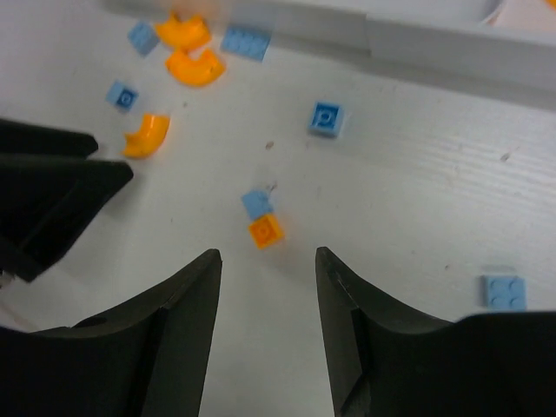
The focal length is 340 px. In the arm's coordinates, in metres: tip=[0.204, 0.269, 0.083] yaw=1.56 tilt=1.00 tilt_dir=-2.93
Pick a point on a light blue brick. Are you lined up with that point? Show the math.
Light blue brick: pixel (255, 204)
Where the gripper would land if lowered vertically: (305, 251)
Error right in the picture ≈ -0.025 m
Error up in the picture ≈ 0.028 m
Picture right, in the arm's axes = (cos(yaw), sin(yaw)) = (cos(1.56), sin(1.56)) = (0.011, 1.000)
Picture up, in the arm's axes = (-sin(yaw), cos(yaw)) = (-1.000, 0.011)
Move = error right × picture right + error up × picture up = -0.025 × (0.011, 1.000) + 0.028 × (-1.000, 0.011) = (-0.028, -0.025) m
Goal = tip + move = (0.204, 0.269) + (-0.028, -0.025) = (0.176, 0.244) m
Distance to move = √((-0.028)² + (-0.025)²) = 0.038 m
Lined up (within 0.02 m)? 0.038 ≥ 0.02, so no
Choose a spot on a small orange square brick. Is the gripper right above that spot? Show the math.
Small orange square brick: pixel (266, 231)
Where the gripper would land if lowered vertically: (305, 251)
Error right in the picture ≈ -0.020 m
Error up in the picture ≈ 0.012 m
Picture right, in the arm's axes = (cos(yaw), sin(yaw)) = (cos(1.56), sin(1.56)) = (0.011, 1.000)
Picture up, in the arm's axes = (-sin(yaw), cos(yaw)) = (-1.000, 0.011)
Move = error right × picture right + error up × picture up = -0.020 × (0.011, 1.000) + 0.012 × (-1.000, 0.011) = (-0.012, -0.020) m
Goal = tip + move = (0.204, 0.269) + (-0.012, -0.020) = (0.192, 0.249) m
Distance to move = √((-0.012)² + (-0.020)²) = 0.023 m
Lined up (within 0.02 m)? 0.023 ≥ 0.02, so no
